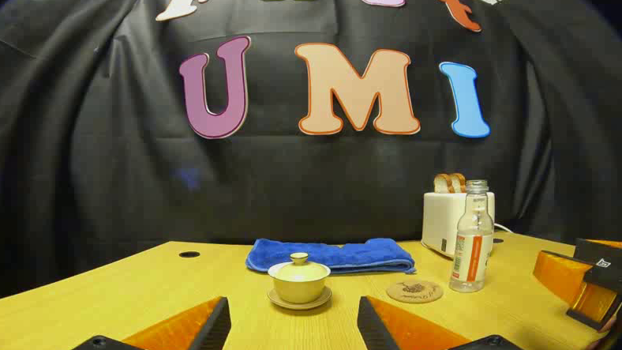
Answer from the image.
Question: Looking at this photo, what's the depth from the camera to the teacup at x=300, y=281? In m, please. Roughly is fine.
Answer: Seen from the camera, the teacup at x=300, y=281 lies at a depth of 0.28 metres.

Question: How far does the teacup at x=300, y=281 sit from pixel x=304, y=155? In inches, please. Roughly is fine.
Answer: A string stretched from pixel x=304, y=155 to the teacup at x=300, y=281 would measure 17 inches.

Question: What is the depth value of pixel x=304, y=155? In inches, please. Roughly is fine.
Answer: From where the picture was taken, pixel x=304, y=155 is about 25 inches away.

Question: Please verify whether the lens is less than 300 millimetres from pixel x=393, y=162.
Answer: No.

